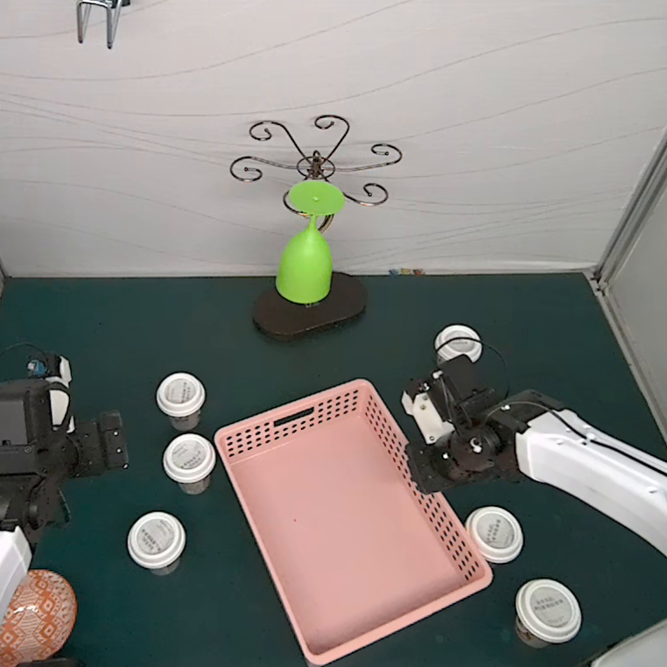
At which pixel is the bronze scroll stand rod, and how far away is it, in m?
(323, 172), 0.941 m
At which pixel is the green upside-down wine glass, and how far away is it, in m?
(304, 263), 0.924 m
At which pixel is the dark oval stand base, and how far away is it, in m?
(275, 316), 1.170 m
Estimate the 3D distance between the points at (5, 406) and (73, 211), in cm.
62.9
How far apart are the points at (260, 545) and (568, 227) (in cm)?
82.4
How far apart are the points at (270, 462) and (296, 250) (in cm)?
32.5
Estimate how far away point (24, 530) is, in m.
0.55
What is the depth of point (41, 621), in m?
0.82
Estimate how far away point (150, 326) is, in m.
1.16
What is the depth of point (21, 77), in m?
0.96
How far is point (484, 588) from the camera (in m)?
0.79
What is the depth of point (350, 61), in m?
0.94
